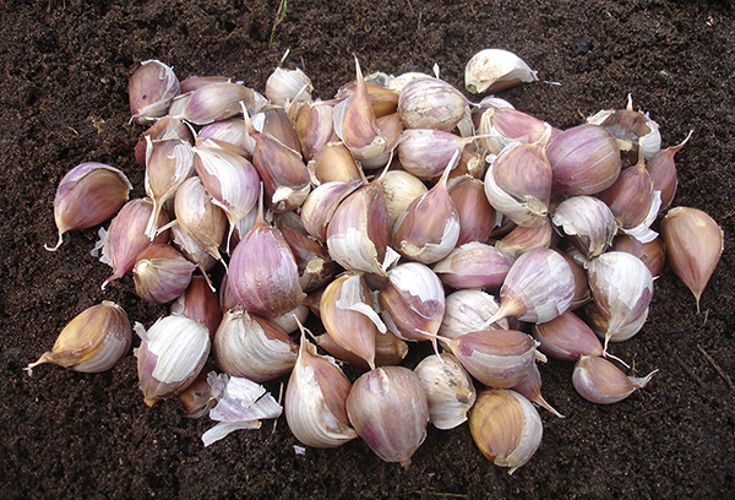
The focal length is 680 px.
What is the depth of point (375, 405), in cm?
21.3
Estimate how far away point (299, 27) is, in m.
0.309
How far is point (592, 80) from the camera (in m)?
0.295
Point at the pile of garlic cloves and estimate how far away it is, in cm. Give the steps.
Position in the image: (381, 255)
Edges: (58, 245), (719, 255)
Size in the image = √((719 - 58)² + (255 - 245)²) = 661 px
Real size ≈ 23.5 cm
Depth = focal length · real size / size in the image = 680 · 23.5 / 661 = 24.2 cm
